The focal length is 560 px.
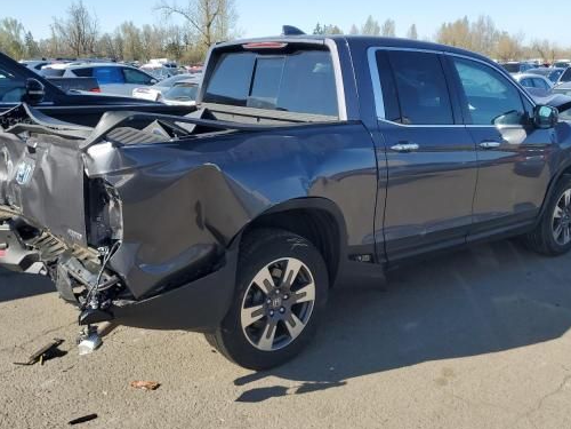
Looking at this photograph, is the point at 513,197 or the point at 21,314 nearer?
the point at 21,314

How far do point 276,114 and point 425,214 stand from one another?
131cm

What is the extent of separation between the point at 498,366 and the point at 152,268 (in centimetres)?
224

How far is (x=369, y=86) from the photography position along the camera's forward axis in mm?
3775

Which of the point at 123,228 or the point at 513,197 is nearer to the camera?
the point at 123,228

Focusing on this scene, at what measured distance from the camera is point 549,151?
5103 mm

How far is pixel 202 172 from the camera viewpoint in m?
2.82

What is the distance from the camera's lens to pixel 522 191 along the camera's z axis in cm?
493

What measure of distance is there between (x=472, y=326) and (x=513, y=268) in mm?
1457

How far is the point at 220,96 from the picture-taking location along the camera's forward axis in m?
4.71

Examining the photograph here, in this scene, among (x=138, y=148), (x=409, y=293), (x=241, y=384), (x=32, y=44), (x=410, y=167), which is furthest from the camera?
(x=32, y=44)

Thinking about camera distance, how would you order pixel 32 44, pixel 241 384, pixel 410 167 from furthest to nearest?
1. pixel 32 44
2. pixel 410 167
3. pixel 241 384

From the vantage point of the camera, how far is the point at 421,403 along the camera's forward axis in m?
3.16

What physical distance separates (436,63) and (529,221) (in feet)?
6.05

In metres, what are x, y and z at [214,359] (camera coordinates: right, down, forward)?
(-0.45, 0.91, 3.56)

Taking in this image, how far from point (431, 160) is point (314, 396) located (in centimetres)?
186

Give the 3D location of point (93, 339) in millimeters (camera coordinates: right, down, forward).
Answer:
(-910, 588, 2690)

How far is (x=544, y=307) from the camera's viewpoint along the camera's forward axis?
14.5 feet

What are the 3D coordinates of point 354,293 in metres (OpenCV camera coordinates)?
(0.57, 0.65, 4.67)

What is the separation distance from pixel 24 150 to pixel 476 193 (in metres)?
3.29

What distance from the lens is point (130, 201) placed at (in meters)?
2.64

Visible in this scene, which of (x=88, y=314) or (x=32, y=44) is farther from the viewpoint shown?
(x=32, y=44)

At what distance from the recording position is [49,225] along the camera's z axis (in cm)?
313
